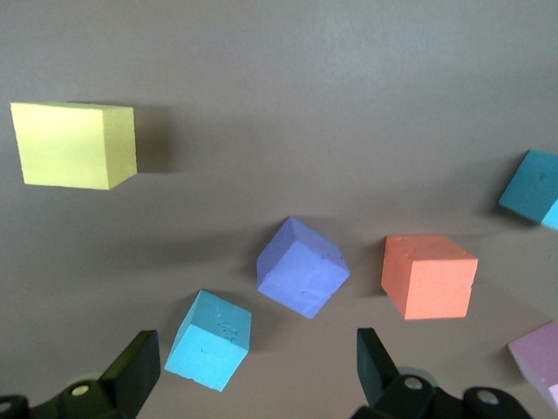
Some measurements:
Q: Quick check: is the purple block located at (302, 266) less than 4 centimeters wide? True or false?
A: false
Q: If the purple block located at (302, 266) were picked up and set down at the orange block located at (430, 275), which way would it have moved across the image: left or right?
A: right
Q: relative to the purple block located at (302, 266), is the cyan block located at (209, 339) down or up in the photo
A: down
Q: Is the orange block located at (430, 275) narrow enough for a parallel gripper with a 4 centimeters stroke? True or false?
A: false
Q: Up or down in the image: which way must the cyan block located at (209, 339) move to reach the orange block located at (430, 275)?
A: up
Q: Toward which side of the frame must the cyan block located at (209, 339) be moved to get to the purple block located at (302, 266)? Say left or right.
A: right
